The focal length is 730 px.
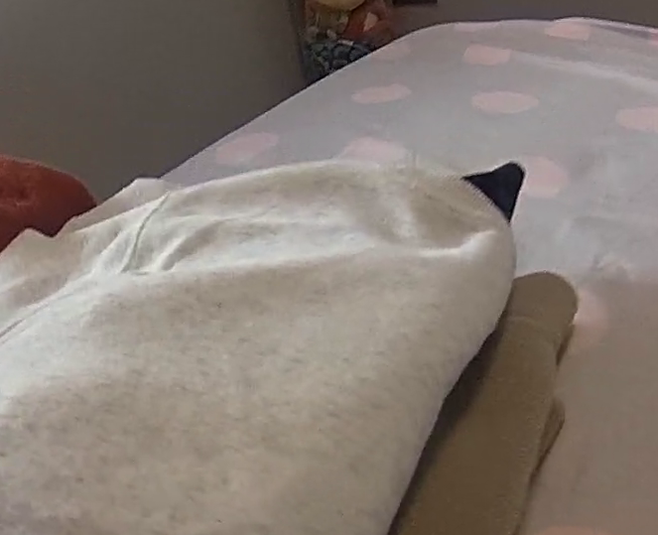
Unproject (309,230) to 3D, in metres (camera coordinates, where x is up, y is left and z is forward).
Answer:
(0.015, 0.008, 0.306)

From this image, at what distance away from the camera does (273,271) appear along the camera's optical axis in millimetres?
270

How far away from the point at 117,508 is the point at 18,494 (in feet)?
0.107

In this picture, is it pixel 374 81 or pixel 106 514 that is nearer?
pixel 106 514

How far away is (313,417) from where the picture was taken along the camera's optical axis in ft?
0.699

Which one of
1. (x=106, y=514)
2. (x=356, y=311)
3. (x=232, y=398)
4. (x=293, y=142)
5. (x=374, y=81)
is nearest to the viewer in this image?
(x=106, y=514)

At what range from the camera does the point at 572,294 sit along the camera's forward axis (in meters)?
0.352

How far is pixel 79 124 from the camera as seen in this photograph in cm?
147.8

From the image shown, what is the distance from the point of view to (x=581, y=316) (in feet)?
1.290

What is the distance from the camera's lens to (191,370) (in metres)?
0.228

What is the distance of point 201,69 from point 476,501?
5.354ft

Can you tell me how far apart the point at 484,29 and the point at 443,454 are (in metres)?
0.843

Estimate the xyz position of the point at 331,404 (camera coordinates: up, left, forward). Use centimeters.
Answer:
(-4.0, -0.1, 21.8)

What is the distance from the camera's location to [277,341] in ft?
0.787

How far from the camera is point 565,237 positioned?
46.8cm

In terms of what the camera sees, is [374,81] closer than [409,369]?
No

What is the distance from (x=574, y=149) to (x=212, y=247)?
38.5 centimetres

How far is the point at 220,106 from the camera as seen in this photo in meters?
1.809

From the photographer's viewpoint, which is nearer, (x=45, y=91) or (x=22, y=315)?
(x=22, y=315)

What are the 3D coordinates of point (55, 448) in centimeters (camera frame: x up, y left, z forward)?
(-5.1, 8.1, 20.3)

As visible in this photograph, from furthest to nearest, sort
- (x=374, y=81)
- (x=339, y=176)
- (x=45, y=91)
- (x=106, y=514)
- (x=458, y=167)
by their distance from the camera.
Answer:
(x=45, y=91) > (x=374, y=81) > (x=458, y=167) > (x=339, y=176) > (x=106, y=514)

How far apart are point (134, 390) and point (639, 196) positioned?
41.0 centimetres

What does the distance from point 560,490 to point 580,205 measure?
0.260 meters
